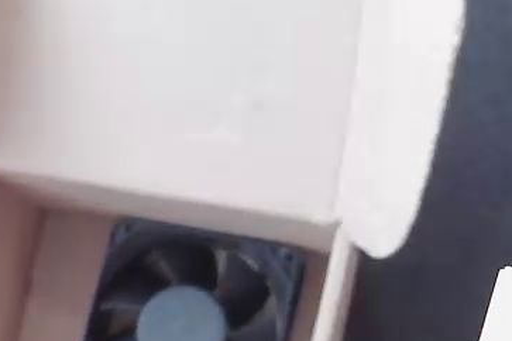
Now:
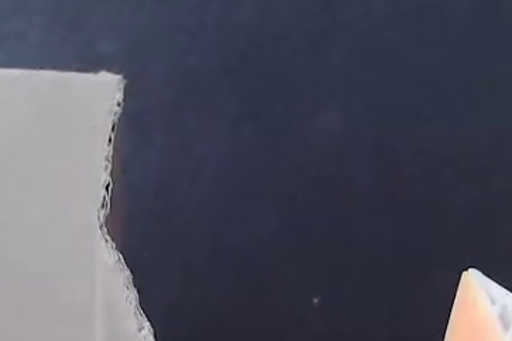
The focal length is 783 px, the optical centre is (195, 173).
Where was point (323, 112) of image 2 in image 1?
out of view
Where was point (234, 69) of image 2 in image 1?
out of view
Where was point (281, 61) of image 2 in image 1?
out of view
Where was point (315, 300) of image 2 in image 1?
hidden
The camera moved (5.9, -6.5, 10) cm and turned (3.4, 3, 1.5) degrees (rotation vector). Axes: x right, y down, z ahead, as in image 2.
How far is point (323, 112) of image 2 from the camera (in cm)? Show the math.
Same point in image 1: out of view, so can't triangulate
Depth by eye: about 32.0 cm
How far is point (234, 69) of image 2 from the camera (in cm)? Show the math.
Same point in image 1: out of view, so can't triangulate
Depth by eye: about 33.5 cm
